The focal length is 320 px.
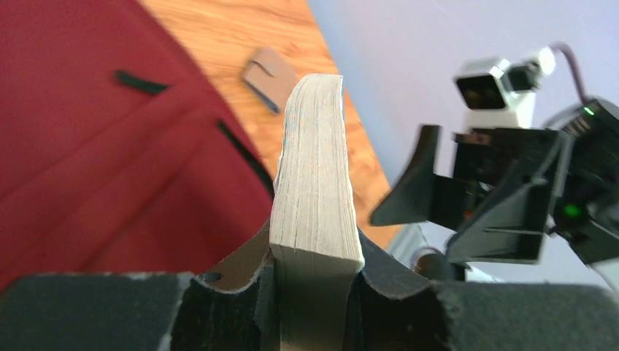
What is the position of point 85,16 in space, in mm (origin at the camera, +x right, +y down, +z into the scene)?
(-156, -110, 212)

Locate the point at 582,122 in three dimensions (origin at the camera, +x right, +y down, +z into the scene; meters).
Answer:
(0.238, -0.050, 0.278)

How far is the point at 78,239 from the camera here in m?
0.186

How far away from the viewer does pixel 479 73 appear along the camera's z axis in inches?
10.66

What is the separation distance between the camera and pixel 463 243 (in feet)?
0.722

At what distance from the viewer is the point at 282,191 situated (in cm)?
10.3

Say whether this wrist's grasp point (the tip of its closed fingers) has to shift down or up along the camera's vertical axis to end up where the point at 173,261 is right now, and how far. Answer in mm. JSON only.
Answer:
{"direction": "down", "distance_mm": 43}

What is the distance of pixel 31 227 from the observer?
6.74 inches

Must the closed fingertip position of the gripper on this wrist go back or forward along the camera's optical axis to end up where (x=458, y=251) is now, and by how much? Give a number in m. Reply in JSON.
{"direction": "forward", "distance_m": 0.070}

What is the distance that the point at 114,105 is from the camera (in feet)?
0.697

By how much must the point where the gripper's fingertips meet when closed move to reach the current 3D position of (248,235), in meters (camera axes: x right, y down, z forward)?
(-0.059, 0.034, 0.137)

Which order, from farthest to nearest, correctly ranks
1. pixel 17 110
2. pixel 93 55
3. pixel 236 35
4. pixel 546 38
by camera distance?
pixel 546 38 → pixel 236 35 → pixel 93 55 → pixel 17 110

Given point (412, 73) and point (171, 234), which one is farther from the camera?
point (412, 73)

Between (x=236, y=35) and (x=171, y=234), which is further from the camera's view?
(x=236, y=35)

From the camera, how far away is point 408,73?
707mm

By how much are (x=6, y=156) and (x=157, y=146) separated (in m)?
0.080

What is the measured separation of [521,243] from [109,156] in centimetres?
30.2

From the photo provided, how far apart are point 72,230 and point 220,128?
14.6cm

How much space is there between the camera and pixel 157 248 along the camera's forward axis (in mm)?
223

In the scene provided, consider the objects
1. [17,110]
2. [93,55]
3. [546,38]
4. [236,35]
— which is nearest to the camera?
[17,110]

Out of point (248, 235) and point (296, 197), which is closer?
point (296, 197)

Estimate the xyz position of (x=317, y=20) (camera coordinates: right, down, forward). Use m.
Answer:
(0.006, -0.391, 0.776)

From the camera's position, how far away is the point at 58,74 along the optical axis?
194 mm

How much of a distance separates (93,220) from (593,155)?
1.278ft

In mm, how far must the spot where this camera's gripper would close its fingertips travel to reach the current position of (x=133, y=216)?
135

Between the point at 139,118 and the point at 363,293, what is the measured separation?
8.52 inches

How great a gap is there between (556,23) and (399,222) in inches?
21.25
